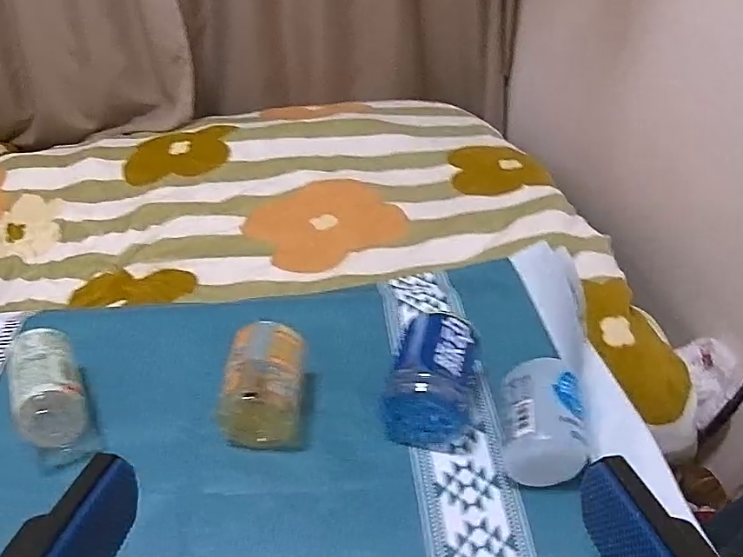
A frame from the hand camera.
How wide must the gripper open to fit around the blue cup near (434, 383)? In centimeters, please.

6.2

Determine the length of the blue cup near (434, 383). In centimeters, please.

10.5

Distance between the blue cup near (434, 383) and the pale cup near (545, 420) please
In centimeters, please.

8.0

